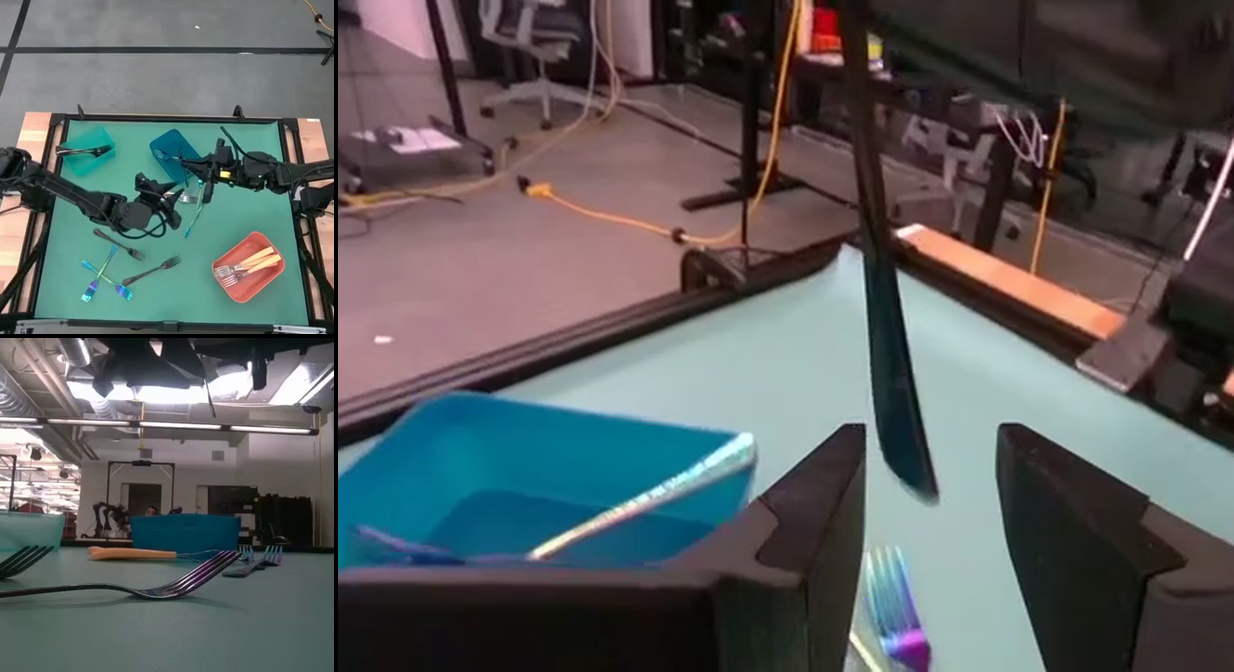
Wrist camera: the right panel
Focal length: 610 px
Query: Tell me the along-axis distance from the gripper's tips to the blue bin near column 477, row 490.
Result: Around 20.9 centimetres
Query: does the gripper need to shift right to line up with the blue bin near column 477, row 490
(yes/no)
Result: No
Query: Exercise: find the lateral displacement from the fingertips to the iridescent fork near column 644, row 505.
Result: 13.0 centimetres left
